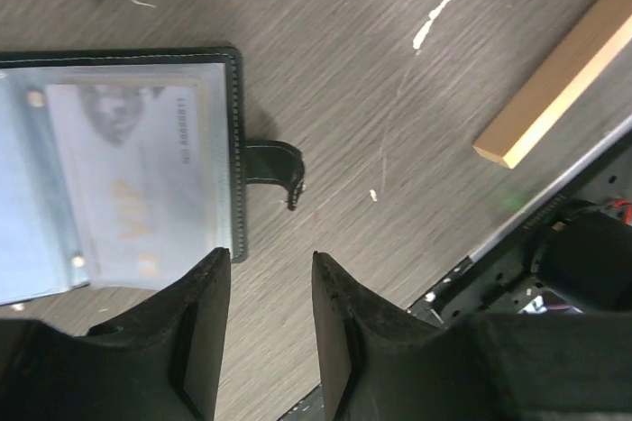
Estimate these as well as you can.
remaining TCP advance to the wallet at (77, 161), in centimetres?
Roughly 2.6 cm.
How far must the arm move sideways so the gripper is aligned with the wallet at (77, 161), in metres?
Left 0.073 m.
